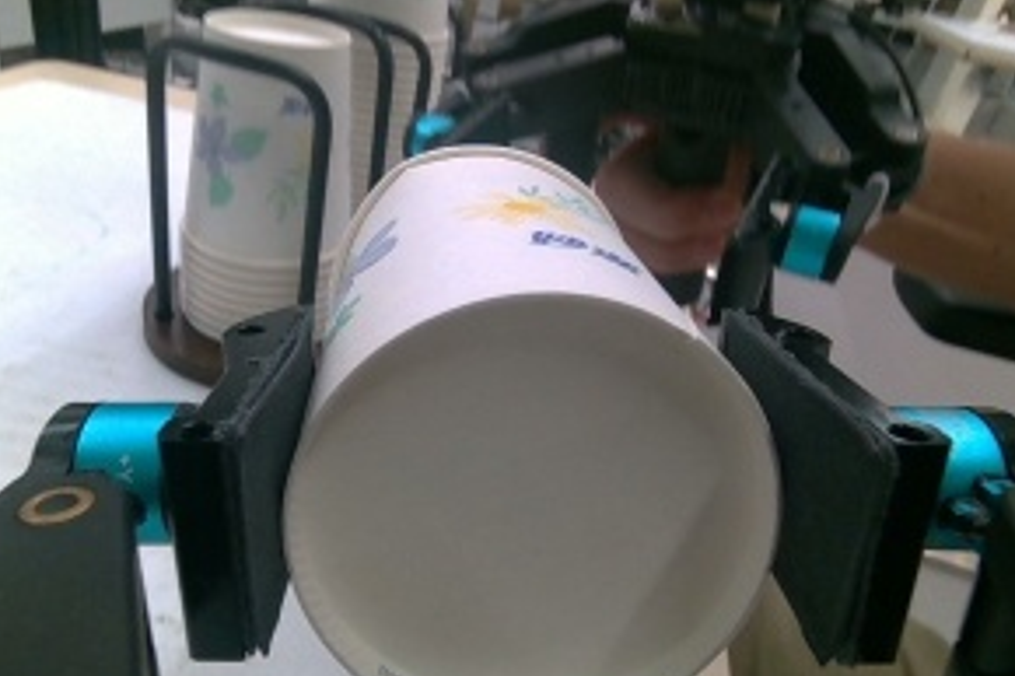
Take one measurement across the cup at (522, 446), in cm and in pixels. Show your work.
Actual size ≈ 5.0 cm
Edge pixels: (313, 402), (775, 499)
Size in pixels = sqrt((775 - 313)^2 + (499 - 402)^2) = 472 px
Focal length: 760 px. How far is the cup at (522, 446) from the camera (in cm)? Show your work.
Distance = focal length * actual size / size in pixels = 760 * 5.0 / 472 = 8.1 cm
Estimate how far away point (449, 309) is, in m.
0.075
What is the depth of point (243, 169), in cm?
27.5
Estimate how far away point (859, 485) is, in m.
0.074
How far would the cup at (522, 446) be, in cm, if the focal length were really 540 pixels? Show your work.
Distance = focal length * actual size / size in pixels = 540 * 5.0 / 472 = 5.7 cm
